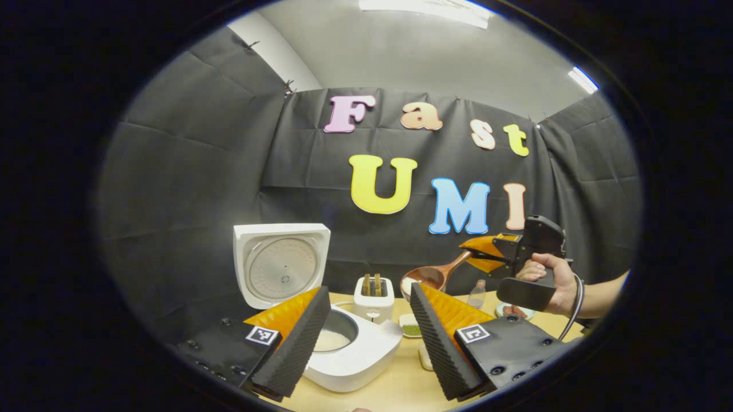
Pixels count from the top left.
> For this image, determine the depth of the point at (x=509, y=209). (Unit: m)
Somewhere near 0.858 meters.
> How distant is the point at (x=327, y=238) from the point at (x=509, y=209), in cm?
Around 103.5 centimeters.
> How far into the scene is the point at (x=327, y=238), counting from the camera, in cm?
It's roughly 49.5 centimeters from the lens.
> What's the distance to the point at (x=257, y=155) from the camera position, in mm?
Depth: 887 millimeters.
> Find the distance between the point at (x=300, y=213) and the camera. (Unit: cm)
It's about 95.4 centimeters away.
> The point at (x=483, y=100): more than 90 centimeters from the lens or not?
yes
